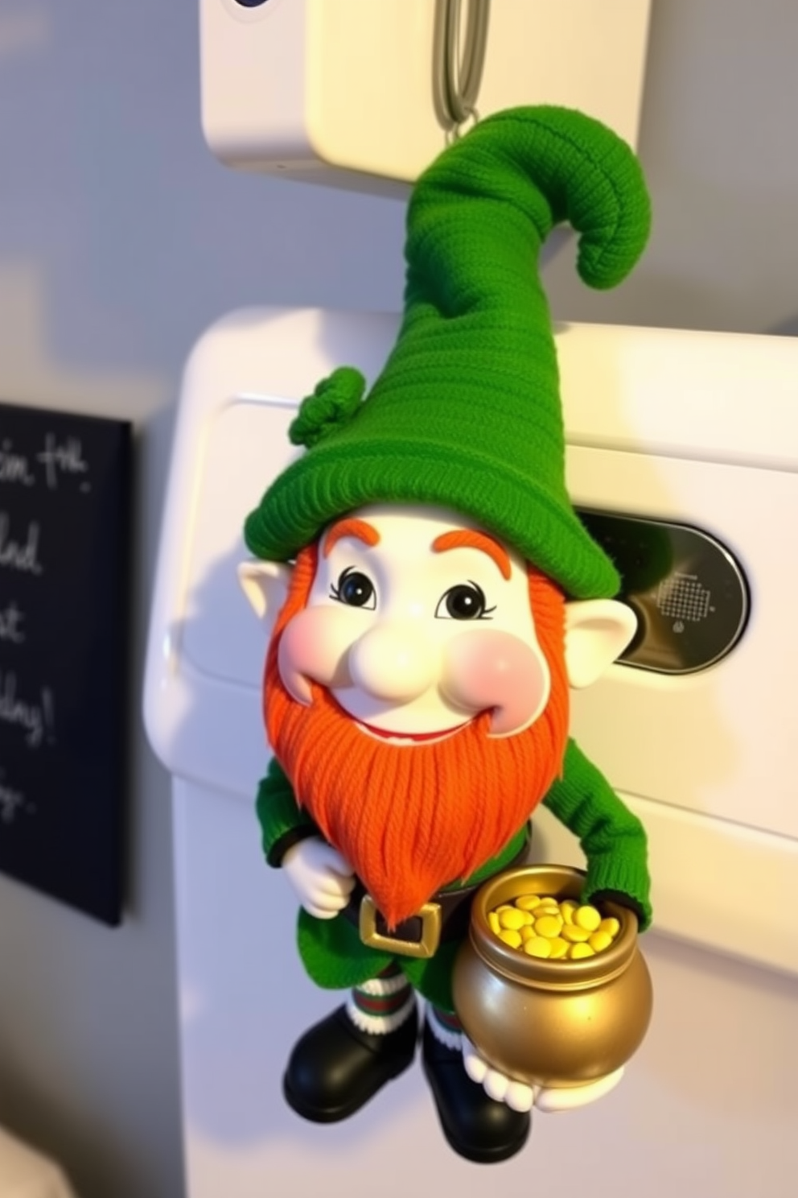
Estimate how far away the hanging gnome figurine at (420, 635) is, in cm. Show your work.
Edge pixels: (486, 118), (480, 1165)
Physical size ≈ 34.2 cm
Apparent size = √((486 - 480)² + (1165 - 118)²) = 1047 px
Focal length ≈ 1090 px
Depth = focal length × physical size / apparent size = 1090 × 34.2 / 1047 = 35.6 cm
